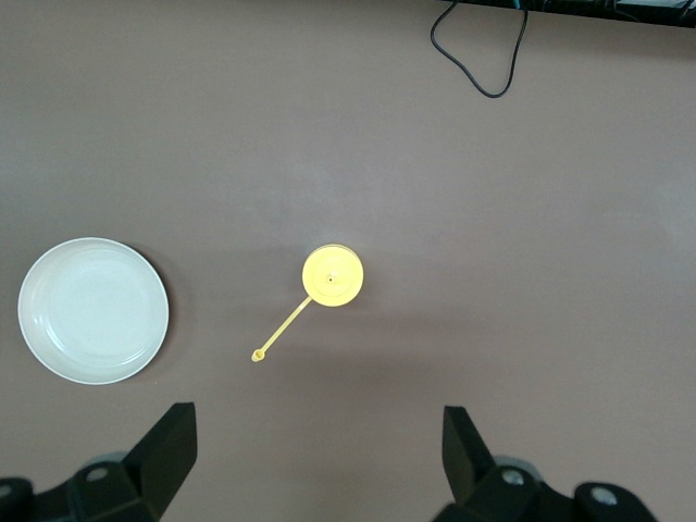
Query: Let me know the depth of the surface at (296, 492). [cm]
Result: 60.2cm.
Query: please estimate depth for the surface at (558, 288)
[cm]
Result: It's about 59.7cm away.
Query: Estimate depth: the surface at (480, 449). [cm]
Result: Roughly 11.8cm.
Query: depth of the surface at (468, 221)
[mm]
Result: 588mm, roughly.
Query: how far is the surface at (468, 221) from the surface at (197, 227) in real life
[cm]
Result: About 37.5cm.
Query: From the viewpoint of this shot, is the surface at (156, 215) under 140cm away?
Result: yep
